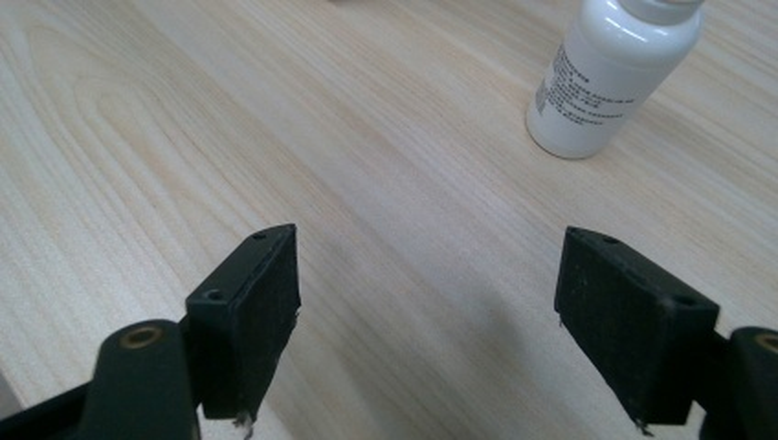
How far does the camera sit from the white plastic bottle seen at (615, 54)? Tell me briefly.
The white plastic bottle seen at (615, 54) sits about 10.3 centimeters away.
